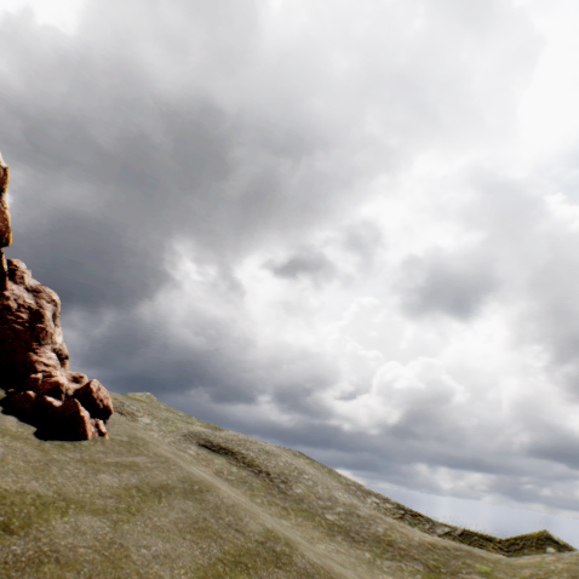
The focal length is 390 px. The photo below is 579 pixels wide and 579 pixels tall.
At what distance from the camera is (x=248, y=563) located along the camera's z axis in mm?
9004

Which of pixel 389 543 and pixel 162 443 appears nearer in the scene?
pixel 162 443

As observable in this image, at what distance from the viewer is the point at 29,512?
7076mm

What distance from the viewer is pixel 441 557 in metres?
23.9

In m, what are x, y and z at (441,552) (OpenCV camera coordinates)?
(9.69, 17.07, 24.49)

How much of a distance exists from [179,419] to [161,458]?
4523 centimetres

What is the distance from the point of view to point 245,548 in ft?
31.5

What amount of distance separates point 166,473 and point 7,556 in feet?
20.3

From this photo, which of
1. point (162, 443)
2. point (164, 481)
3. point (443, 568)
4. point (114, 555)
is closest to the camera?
point (114, 555)

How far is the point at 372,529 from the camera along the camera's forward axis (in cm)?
2586

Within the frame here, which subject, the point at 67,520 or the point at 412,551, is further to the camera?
the point at 412,551

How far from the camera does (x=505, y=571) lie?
23237 mm

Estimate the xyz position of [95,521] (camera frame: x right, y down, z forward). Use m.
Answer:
(-4.24, 5.07, 7.93)

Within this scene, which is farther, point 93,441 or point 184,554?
point 93,441

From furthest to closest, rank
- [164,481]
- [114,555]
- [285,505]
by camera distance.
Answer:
1. [285,505]
2. [164,481]
3. [114,555]

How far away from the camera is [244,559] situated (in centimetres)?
912

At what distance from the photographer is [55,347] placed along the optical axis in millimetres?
15952

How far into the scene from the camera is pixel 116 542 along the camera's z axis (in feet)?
25.0

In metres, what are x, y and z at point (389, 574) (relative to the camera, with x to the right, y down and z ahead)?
(5.34, 15.54, 20.41)

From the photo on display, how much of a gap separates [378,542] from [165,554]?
2118 cm

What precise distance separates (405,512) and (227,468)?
92.5ft

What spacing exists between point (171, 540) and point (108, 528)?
1.49 metres

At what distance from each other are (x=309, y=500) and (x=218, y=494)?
1916 centimetres
